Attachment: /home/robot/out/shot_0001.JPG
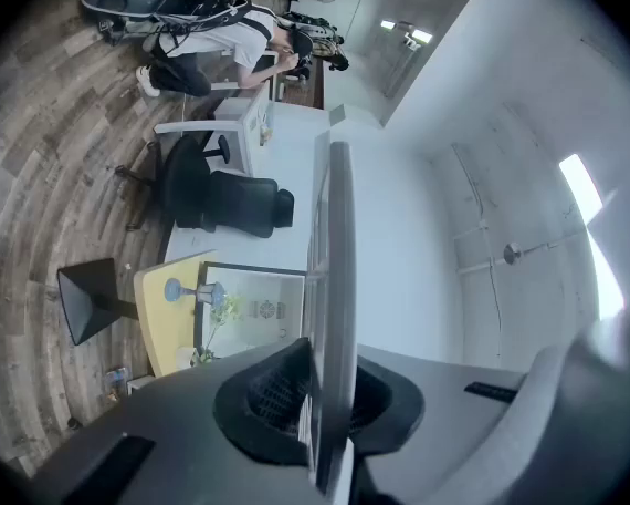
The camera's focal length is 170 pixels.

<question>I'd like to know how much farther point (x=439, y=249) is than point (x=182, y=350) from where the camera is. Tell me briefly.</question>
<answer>Looks like 1.11 meters.</answer>
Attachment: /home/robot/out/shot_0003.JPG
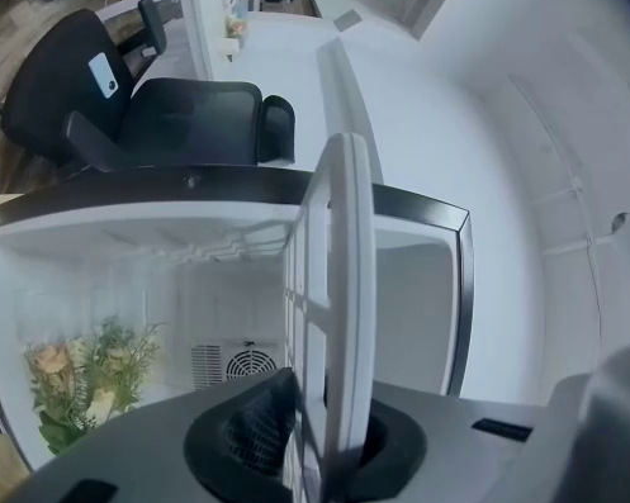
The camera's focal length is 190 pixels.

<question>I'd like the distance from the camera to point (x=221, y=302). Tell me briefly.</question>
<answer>Somewhere near 0.25 meters.</answer>
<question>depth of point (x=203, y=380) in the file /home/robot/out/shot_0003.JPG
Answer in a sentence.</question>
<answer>I'd estimate 0.22 meters.</answer>
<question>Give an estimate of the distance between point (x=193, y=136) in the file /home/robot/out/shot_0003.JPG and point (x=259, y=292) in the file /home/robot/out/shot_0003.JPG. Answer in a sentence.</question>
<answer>It's about 0.62 meters.</answer>
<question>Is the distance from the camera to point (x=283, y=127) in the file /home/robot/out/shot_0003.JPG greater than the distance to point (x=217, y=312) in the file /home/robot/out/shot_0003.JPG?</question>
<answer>Yes</answer>
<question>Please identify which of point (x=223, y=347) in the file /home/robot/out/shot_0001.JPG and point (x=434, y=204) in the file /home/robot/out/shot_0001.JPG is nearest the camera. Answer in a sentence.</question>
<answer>Point (x=223, y=347) in the file /home/robot/out/shot_0001.JPG sits closer.</answer>
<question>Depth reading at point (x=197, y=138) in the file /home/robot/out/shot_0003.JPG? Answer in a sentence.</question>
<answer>The camera is 0.54 meters from point (x=197, y=138) in the file /home/robot/out/shot_0003.JPG.</answer>
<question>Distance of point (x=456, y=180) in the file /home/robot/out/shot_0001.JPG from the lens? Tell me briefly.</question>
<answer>Roughly 1.61 meters from the viewpoint.</answer>
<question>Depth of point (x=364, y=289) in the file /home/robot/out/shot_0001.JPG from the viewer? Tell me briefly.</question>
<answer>1.21 meters.</answer>
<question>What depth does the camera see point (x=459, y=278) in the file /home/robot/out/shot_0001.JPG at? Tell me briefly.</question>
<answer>Around 1.47 meters.</answer>
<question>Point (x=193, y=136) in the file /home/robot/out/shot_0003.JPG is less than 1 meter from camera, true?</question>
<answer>Yes</answer>
